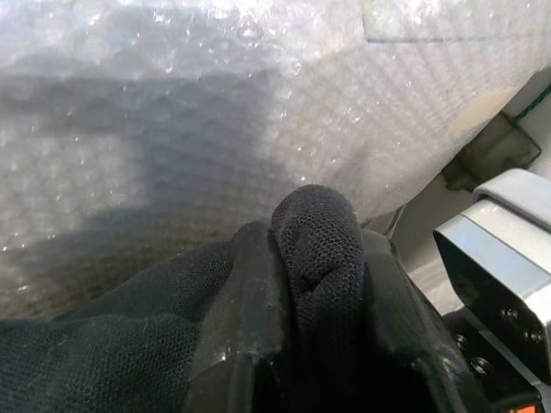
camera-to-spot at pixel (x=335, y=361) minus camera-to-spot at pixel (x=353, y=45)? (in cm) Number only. -5.7
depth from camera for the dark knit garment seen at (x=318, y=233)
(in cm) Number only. 6.9
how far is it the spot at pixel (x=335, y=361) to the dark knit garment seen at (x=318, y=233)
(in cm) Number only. 2.4
